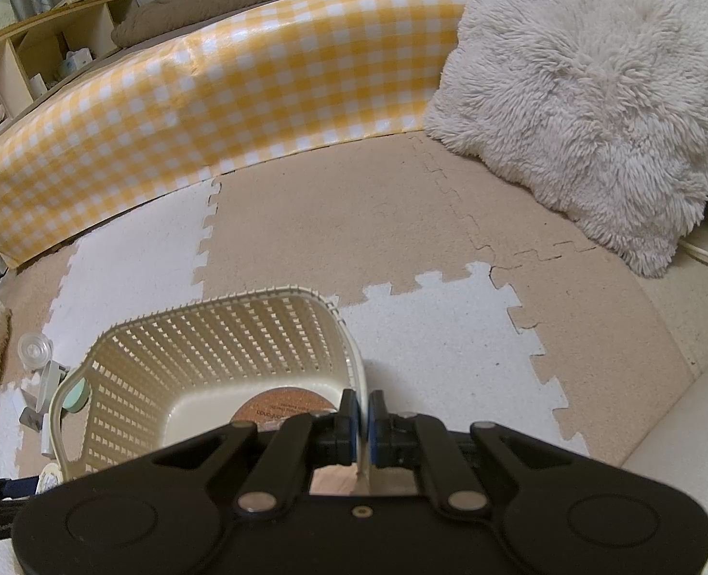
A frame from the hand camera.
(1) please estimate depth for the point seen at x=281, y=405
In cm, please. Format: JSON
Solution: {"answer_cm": 24.7}
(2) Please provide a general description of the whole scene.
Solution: A black gripper is positioned at the rim of a cream perforated basket, which holds a round brown object. The floor is covered with interlocking beige and white foam tiles, and a few small items lie to the left of the basket. A yellow and white checked cloth and a fluffy pale cushion are visible in the background.
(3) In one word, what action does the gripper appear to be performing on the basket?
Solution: Grasping
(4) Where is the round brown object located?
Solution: Inside the cream basket
